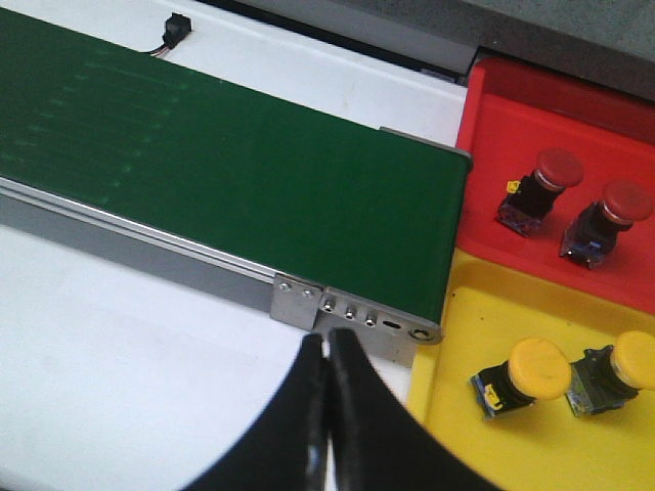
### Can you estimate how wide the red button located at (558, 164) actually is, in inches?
About 1.4 in.

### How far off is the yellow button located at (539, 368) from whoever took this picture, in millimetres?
Maybe 304 mm.

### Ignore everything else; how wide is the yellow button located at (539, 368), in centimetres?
It measures about 3.8 cm.

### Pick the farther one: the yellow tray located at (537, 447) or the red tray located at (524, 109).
I think the red tray.

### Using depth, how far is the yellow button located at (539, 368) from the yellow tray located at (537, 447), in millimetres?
~85 mm

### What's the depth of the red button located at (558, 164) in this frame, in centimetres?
39.5 cm, roughly.

